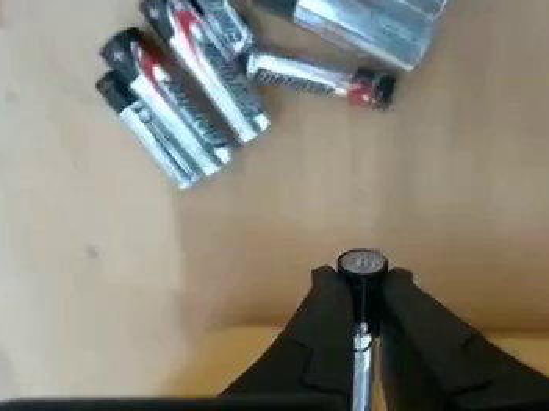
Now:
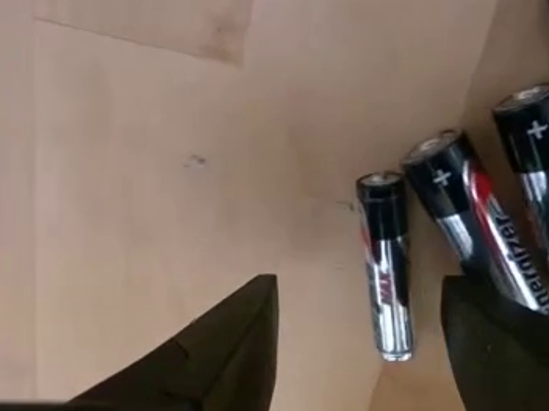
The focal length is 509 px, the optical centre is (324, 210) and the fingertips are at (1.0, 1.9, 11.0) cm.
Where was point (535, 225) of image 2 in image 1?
[196, 79]
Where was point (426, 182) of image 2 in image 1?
[113, 66]
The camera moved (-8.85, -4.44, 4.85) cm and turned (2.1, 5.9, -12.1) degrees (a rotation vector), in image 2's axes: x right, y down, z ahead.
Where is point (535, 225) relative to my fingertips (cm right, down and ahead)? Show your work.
Match in image 1: (196, 79)
Lens distortion: small
With the camera's turn undone = (196, 79) rotated by (-2.1, -5.9, 12.1) degrees = (170, 65)
Parallax in x = 170 - 535 = -365 px
Pixels from centre = 170 - 324 = -154 px
Depth = (focal length * move right - pixels from centre * move ahead) / parallax = (509 * (-8.85) - (-154) * 4.85) / (-365) = (-4504.65 - (-746.9)) / (-365) = -3757.75 / (-365) = 10.3 cm
Right of the camera = (x - centre x) * depth / focal length = (535 - 324) * 10.3 / 509 = 4.3 cm
Down from the camera = (y - centre y) * depth / focal length = (225 - 210) * 10.3 / 509 = 0.3 cm
From the fingertips = (right, down, depth) - fingertips = (4.3, 0.3, 10.3) - (1.0, 1.9, 11.0) = (3.3, -1.6, -0.7) cm
Between the fingers? maybe
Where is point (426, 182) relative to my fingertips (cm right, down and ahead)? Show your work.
Match in image 1: (113, 66)
Lens distortion: small
With the camera's turn undone = (113, 66) rotated by (-2.1, -5.9, 12.1) degrees = (87, 32)
Parallax in x = 87 - 426 = -339 px
Pixels from centre = 87 - 324 = -237 px
Depth = (focal length * move right - pixels from centre * move ahead) / parallax = (509 * (-8.85) - (-237) * 4.85) / (-339) = (-4504.65 - (-1149.45)) / (-339) = -3355.2 / (-339) = 9.9 cm
Right of the camera = (x - centre x) * depth / focal length = (426 - 324) * 9.9 / 509 = 2.0 cm
Down from the camera = (y - centre y) * depth / focal length = (182 - 210) * 9.9 / 509 = -0.5 cm
From the fingertips = (right, down, depth) - fingertips = (2.0, -0.5, 9.9) - (1.0, 1.9, 11.0) = (1.0, -2.4, -1.1) cm
Between the fingers? no
